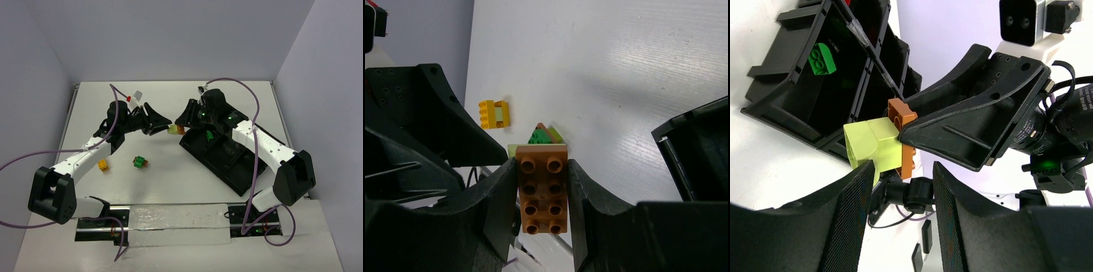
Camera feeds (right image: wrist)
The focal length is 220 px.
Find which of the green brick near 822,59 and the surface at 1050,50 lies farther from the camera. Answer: The green brick near 822,59 is farther.
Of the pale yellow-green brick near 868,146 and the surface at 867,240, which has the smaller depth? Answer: Pretty sure it's the pale yellow-green brick near 868,146.
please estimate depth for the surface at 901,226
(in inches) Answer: Depth: 29.9 in.
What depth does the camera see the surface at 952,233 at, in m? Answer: I'd estimate 0.078 m.
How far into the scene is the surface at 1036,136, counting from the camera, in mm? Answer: It's 229 mm away.
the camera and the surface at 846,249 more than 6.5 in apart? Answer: no
